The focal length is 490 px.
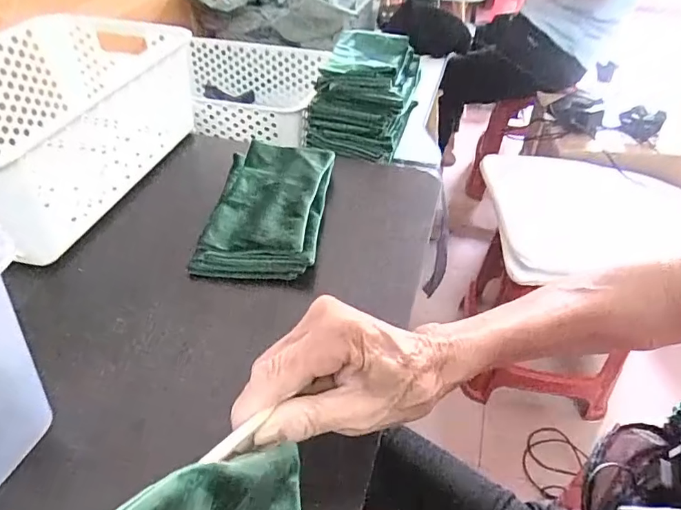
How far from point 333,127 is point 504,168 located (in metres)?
0.705

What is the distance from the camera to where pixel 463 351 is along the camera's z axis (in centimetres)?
28.5

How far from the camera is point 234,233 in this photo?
44.2cm

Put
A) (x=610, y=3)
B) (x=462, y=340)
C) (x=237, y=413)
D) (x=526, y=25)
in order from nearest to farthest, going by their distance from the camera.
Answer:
(x=237, y=413) → (x=462, y=340) → (x=610, y=3) → (x=526, y=25)

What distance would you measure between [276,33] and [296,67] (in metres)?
0.150

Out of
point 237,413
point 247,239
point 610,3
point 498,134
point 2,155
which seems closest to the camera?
point 237,413

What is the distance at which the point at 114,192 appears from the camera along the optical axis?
20.06 inches

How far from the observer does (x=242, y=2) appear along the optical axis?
0.867m

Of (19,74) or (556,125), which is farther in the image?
(556,125)

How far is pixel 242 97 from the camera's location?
2.931 feet

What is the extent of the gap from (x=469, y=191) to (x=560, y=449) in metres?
0.964

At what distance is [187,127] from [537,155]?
2.897 feet

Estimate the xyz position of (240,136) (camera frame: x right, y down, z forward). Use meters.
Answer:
(-0.141, -0.167, 0.689)

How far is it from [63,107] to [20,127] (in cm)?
7.2

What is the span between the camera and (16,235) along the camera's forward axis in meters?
0.403

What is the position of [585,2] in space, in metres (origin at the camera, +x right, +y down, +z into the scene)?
(0.565, -0.583, 1.126)

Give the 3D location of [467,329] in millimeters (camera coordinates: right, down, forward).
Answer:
(79, 47, 304)

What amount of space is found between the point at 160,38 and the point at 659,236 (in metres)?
1.354

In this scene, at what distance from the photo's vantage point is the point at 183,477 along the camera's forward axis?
0.634 feet

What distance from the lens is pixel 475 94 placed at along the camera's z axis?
1.458 meters

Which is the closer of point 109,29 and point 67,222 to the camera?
point 67,222

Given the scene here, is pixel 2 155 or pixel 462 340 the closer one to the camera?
pixel 462 340

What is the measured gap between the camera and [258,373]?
9.76 inches
